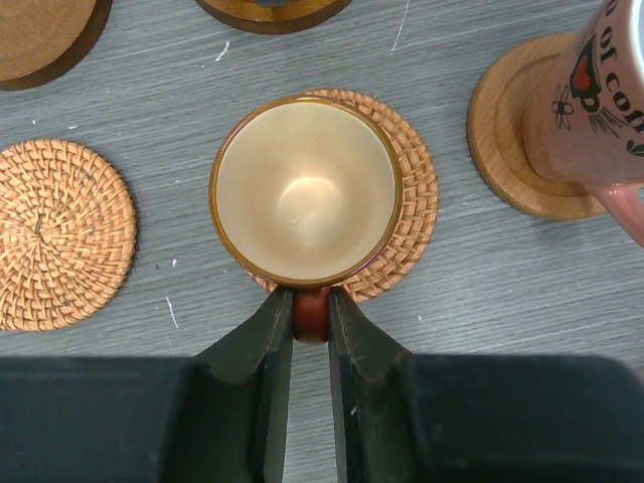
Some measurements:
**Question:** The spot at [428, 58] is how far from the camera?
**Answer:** 198 millimetres

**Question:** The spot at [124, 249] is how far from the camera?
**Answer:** 194 millimetres

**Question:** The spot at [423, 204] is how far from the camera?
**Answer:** 187 millimetres

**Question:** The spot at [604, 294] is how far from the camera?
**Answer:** 187 millimetres

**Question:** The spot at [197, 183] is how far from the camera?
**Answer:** 200 millimetres

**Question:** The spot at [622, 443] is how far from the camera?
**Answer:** 30 millimetres

